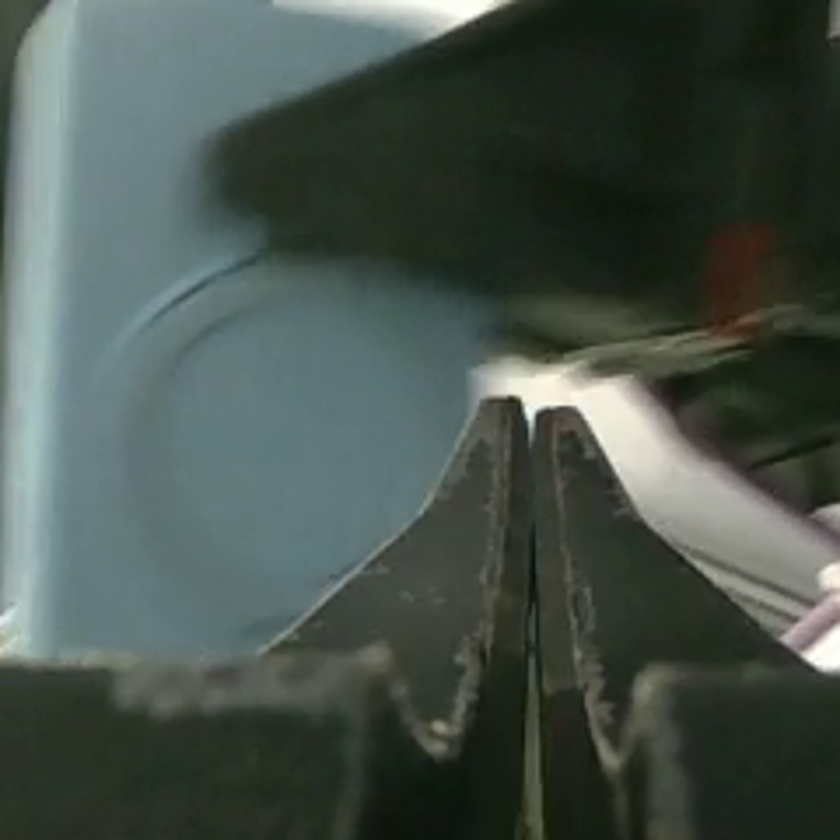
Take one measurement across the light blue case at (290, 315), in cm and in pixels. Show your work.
Actual span ≈ 7.4 cm
Edges: (6, 303), (485, 324)
Span in the image = sqrt((485 - 6)^2 + (324 - 303)^2) = 479 px
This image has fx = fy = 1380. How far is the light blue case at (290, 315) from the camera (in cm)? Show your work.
Distance from the camera = focal length * actual span / span in the image = 1380 * 7.4 / 479 = 21.3 cm
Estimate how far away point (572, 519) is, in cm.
10.6
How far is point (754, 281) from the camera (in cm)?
23.2
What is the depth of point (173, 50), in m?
0.205
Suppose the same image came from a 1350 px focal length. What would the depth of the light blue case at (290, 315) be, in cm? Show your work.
Distance from the camera = focal length * actual span / span in the image = 1350 * 7.4 / 479 = 20.9 cm
